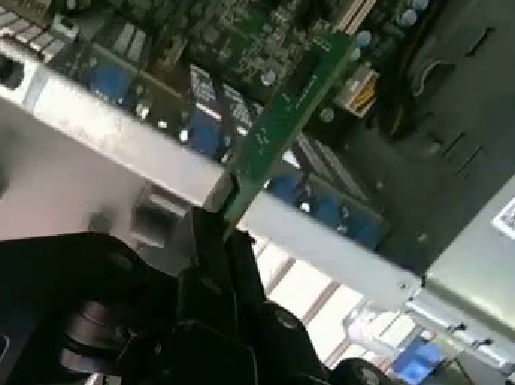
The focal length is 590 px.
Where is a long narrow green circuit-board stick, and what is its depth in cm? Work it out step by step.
Pixel: (323, 66)
Endpoints: (216, 212), (346, 35)
Span in the image = sqrt((346 - 216)^2 + (212 - 35)^2) = 220 px
Actual span ≈ 5.6 cm
Distance from the camera = focal length * actual span / span in the image = 590 * 5.6 / 220 = 15.0 cm
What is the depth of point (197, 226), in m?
0.154
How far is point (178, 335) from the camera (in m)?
0.097
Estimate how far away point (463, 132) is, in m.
0.249
